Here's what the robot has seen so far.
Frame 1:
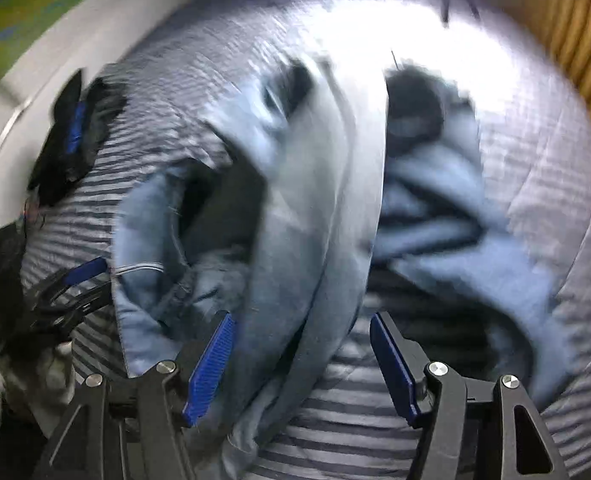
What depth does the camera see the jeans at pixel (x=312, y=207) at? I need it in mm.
Seen from the camera, the jeans at pixel (x=312, y=207) lie at a depth of 168 mm.

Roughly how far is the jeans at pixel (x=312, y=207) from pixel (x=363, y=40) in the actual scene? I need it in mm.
The 3D distance between the jeans at pixel (x=312, y=207) and pixel (x=363, y=40) comes to 406 mm.

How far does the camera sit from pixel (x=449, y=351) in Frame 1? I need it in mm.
Measured from the camera, pixel (x=449, y=351) in Frame 1 is 179 mm away.

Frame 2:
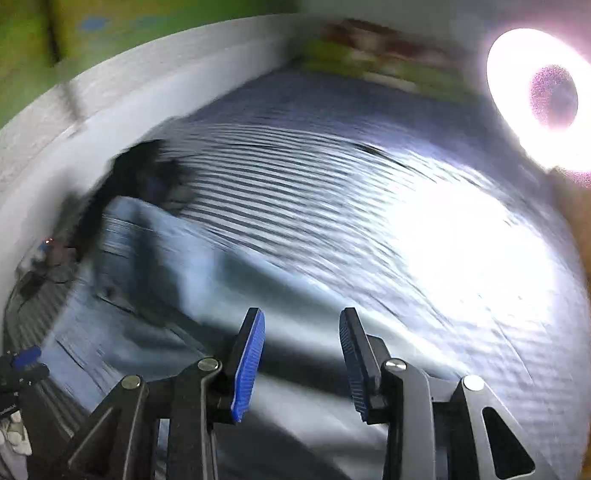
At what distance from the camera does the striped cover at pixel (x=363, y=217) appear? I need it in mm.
The distance from the camera to the striped cover at pixel (x=363, y=217) comes out to 535 mm.

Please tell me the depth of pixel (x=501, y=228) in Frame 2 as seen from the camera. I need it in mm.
The depth of pixel (x=501, y=228) in Frame 2 is 499 mm.

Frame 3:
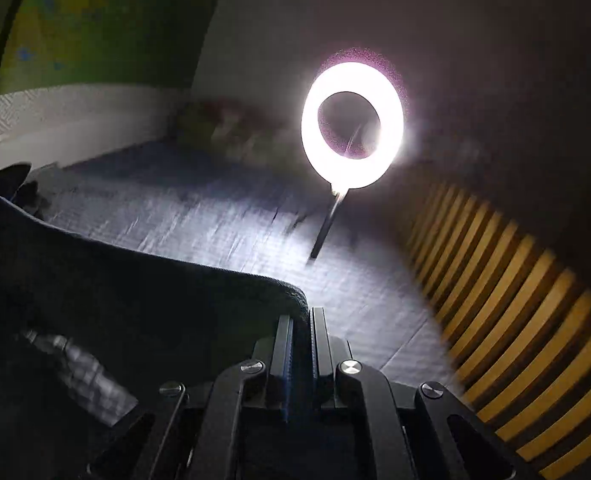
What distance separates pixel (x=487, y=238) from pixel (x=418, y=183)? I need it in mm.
Taking depth into account, pixel (x=487, y=238) and pixel (x=418, y=183) are 421 mm apart.

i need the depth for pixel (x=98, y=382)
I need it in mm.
The range from the camera to pixel (x=98, y=382) is 242 mm.

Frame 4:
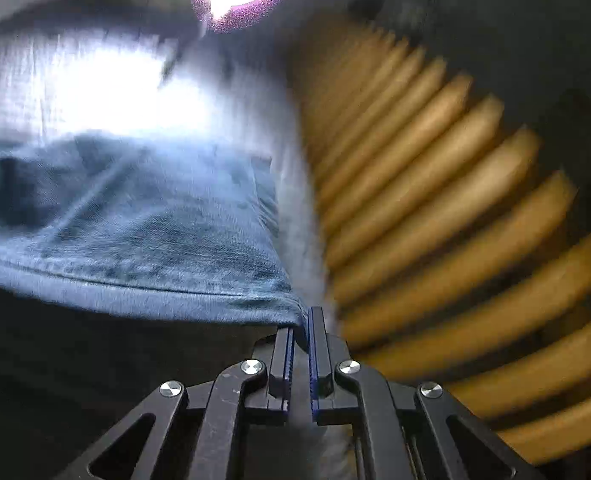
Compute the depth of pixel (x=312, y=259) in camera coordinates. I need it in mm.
From the viewpoint of this photo, pixel (x=312, y=259) is 317 mm away.

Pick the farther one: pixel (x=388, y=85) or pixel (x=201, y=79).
Between pixel (x=388, y=85) and pixel (x=201, y=79), the greater distance from the camera belongs to pixel (x=201, y=79).

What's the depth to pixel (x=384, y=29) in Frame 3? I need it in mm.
From the lens, pixel (x=384, y=29) in Frame 3 is about 1223 mm away.

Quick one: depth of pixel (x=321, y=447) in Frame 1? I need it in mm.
From where the picture was taken, pixel (x=321, y=447) in Frame 1 is about 182 mm away.

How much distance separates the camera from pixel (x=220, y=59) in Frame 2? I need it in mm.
From the look of it, pixel (x=220, y=59) in Frame 2 is 955 mm from the camera.

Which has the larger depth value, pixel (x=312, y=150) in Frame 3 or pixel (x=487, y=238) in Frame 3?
Measured from the camera, the farther of pixel (x=312, y=150) in Frame 3 and pixel (x=487, y=238) in Frame 3 is pixel (x=312, y=150) in Frame 3.

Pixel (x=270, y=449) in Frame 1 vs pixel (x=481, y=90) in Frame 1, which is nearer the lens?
From the camera's viewpoint, the closer of pixel (x=270, y=449) in Frame 1 and pixel (x=481, y=90) in Frame 1 is pixel (x=270, y=449) in Frame 1.

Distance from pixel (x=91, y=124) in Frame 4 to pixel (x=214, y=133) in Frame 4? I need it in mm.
Between pixel (x=214, y=133) in Frame 4 and pixel (x=91, y=124) in Frame 4, the distance is 192 mm.

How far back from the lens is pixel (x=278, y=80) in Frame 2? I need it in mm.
Seen from the camera, pixel (x=278, y=80) in Frame 2 lies at a depth of 1193 mm.

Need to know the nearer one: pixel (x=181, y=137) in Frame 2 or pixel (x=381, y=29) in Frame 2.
Looking at pixel (x=181, y=137) in Frame 2 and pixel (x=381, y=29) in Frame 2, the camera sits closer to pixel (x=181, y=137) in Frame 2.

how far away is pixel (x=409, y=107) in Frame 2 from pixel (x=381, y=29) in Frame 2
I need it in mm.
Straight-line distance, pixel (x=381, y=29) in Frame 2 to pixel (x=409, y=107) in Frame 2: 545 mm.

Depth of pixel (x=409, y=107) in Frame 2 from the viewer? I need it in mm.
Pixel (x=409, y=107) in Frame 2 has a depth from the camera of 948 mm.

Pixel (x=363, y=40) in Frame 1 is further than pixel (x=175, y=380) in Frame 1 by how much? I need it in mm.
The additional distance from the camera to pixel (x=363, y=40) in Frame 1, beyond pixel (x=175, y=380) in Frame 1, is 298 mm.

